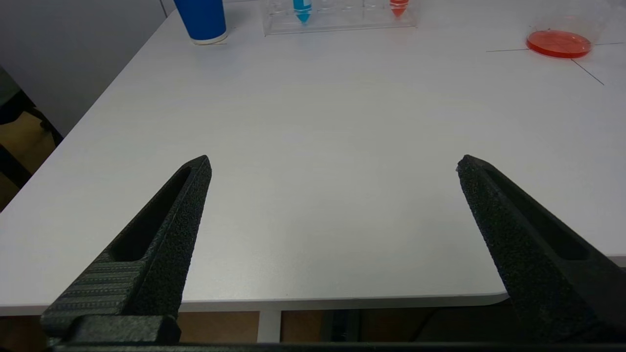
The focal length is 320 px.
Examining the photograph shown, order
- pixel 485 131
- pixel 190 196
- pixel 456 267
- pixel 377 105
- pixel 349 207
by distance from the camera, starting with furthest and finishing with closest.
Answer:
pixel 377 105 > pixel 485 131 > pixel 349 207 > pixel 456 267 > pixel 190 196

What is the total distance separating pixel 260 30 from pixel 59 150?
34.3cm

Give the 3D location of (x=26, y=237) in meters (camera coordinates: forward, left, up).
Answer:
(0.256, 0.232, -0.053)

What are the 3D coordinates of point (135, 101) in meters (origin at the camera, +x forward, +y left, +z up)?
(0.392, 0.218, 0.090)

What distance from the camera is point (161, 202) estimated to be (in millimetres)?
94

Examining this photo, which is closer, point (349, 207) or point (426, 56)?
point (349, 207)

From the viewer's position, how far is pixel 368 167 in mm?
285

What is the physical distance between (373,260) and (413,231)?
1.59 inches

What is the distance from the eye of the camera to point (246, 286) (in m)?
0.214

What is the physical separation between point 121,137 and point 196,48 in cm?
21.9

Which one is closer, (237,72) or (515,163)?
(515,163)

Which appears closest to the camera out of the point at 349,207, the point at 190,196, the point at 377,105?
the point at 190,196

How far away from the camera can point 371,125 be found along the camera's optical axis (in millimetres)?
326

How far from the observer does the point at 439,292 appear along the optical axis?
0.201 meters

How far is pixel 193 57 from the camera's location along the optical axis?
0.469m

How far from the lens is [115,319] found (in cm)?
6.1

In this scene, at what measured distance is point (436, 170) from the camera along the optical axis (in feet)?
0.907

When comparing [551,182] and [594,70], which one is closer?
[551,182]

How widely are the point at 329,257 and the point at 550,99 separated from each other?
12.00 inches

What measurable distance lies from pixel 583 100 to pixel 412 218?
10.13 inches

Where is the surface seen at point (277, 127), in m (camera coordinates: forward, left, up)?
(0.334, 0.035, 0.049)

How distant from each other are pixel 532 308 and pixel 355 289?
139mm

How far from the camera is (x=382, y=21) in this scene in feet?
1.634
